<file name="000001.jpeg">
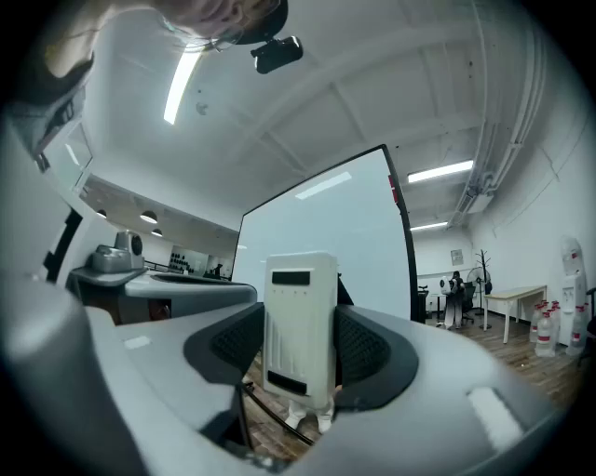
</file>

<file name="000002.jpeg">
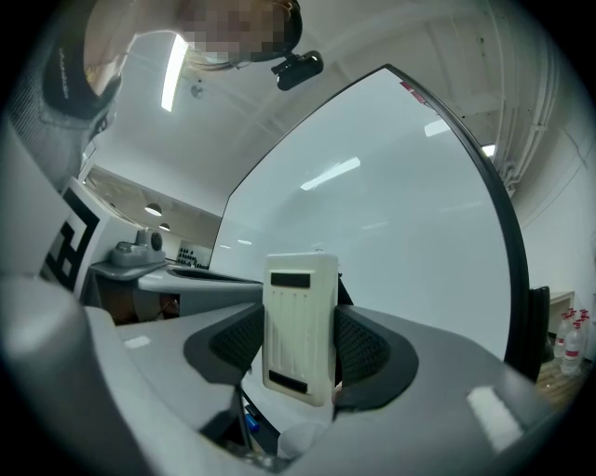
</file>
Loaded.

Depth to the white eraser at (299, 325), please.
It's roughly 79 mm from the lens.
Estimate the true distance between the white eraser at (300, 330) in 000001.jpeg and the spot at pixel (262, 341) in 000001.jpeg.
Just about 35 mm.
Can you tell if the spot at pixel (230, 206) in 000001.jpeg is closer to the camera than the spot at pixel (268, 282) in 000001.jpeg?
no
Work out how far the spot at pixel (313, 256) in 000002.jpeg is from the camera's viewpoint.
The camera is 88 mm from the spot at pixel (313, 256) in 000002.jpeg.
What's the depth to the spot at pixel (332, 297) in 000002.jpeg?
80 mm or so.
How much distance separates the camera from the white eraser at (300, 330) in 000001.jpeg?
81 mm from the camera.
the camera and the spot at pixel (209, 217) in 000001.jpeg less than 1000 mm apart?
no
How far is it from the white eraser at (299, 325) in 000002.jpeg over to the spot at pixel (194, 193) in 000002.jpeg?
Approximately 3513 mm.
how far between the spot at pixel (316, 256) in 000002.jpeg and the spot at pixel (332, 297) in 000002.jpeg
~27 mm
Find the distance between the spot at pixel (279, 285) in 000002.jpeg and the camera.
About 94 mm from the camera.
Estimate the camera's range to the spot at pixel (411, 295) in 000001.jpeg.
318 mm, roughly.
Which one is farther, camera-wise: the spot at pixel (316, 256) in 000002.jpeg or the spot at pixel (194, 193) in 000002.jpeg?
The spot at pixel (194, 193) in 000002.jpeg is farther.
